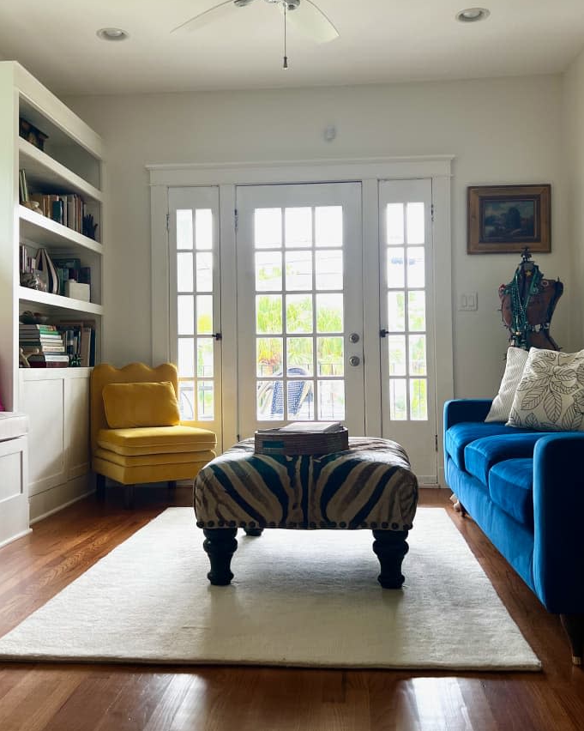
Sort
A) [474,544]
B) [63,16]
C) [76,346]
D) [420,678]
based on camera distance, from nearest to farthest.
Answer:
[420,678] < [474,544] < [63,16] < [76,346]

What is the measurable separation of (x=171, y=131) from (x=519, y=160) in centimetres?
245

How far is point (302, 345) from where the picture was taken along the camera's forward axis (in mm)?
5161

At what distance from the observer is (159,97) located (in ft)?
17.3

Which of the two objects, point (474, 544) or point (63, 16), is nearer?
point (474, 544)

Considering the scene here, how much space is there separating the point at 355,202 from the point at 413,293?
29.8 inches

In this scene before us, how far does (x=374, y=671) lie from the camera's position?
6.47 feet

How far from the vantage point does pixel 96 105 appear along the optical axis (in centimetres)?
531

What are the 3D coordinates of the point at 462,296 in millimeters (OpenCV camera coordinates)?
(1178, -477, 5086)

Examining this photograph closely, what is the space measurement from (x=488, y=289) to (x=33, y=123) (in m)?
3.19

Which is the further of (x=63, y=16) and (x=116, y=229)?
(x=116, y=229)

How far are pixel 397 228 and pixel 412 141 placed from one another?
61cm

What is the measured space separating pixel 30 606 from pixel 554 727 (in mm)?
1732

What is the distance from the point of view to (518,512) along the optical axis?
7.49ft

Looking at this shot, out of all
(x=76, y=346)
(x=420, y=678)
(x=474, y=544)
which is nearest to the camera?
(x=420, y=678)

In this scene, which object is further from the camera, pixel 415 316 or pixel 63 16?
pixel 415 316

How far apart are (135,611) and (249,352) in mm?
2915

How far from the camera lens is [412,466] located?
16.5ft

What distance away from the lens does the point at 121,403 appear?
4.71 metres

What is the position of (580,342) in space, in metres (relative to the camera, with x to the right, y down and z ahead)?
(1.87, -0.15, 4.79)

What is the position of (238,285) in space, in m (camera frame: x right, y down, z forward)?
(-0.38, -0.57, 5.18)

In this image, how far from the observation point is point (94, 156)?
5249 millimetres

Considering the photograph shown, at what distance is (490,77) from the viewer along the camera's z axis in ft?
16.7
